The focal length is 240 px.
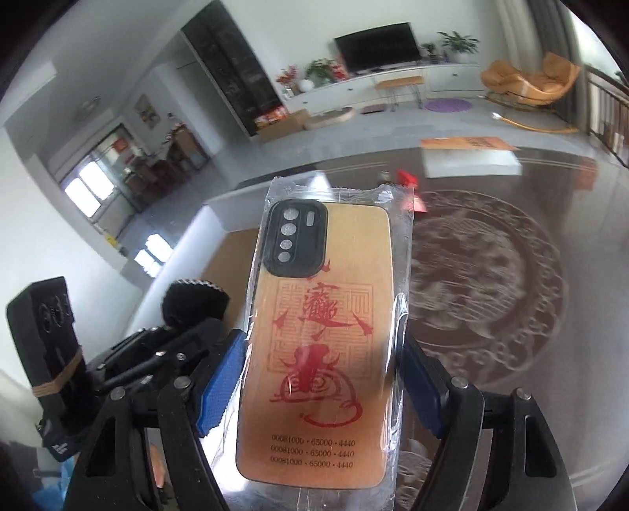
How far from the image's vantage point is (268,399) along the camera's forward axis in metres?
0.091

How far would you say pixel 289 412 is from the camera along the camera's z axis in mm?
89

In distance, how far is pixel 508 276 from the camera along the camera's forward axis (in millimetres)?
245

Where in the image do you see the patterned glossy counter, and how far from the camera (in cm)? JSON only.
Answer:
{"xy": [511, 275], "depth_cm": 24.4}

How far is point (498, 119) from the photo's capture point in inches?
44.63

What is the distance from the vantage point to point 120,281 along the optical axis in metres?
1.672

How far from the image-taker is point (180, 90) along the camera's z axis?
2768 millimetres

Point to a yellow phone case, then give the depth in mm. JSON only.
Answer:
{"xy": [320, 342], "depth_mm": 100}

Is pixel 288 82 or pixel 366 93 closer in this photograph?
pixel 366 93

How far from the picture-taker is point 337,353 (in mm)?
97

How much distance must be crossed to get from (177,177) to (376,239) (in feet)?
15.170

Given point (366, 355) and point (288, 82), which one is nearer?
point (366, 355)

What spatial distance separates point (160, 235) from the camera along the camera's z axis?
2640 millimetres

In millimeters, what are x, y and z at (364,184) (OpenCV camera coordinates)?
(98, -181, 484)

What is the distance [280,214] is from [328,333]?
0.213 feet

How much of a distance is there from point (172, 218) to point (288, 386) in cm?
342.1

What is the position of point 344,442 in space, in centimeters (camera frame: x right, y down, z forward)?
(1.1, 7.2, 8.3)

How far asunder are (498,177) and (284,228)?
0.457m
